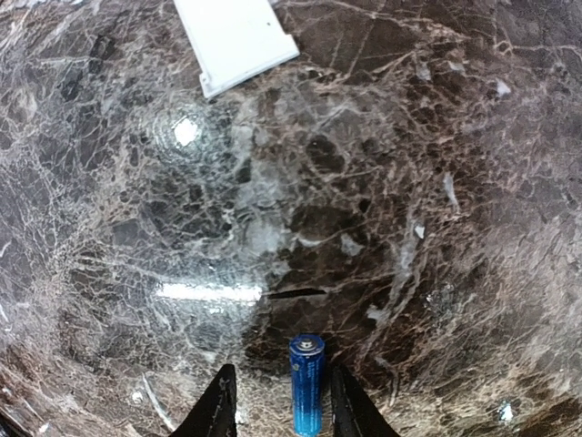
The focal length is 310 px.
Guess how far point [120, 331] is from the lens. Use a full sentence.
The camera is separated from point [120, 331] by 11.1cm.
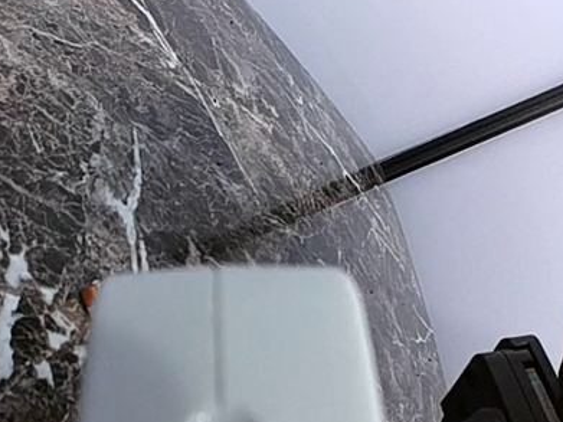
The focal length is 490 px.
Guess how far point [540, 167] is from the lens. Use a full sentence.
The camera is separated from point [540, 167] by 79.6cm.
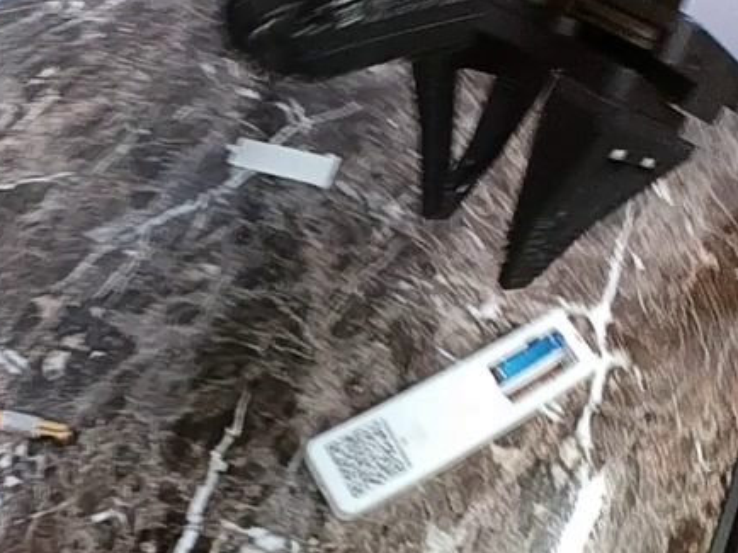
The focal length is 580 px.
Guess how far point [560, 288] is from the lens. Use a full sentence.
The camera is separated from point [560, 288] by 32.1cm.
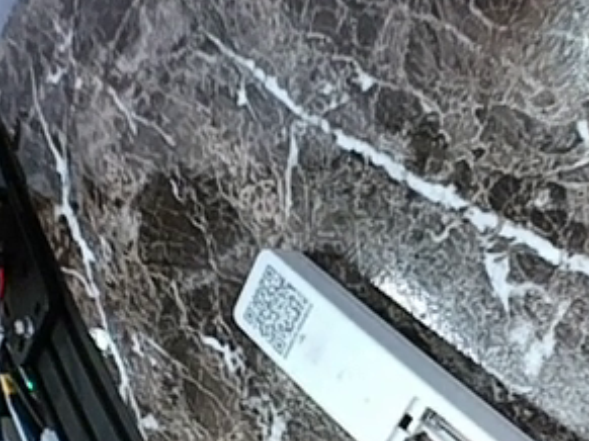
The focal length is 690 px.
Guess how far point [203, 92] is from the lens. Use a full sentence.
The camera is separated from point [203, 92] by 34.0cm.
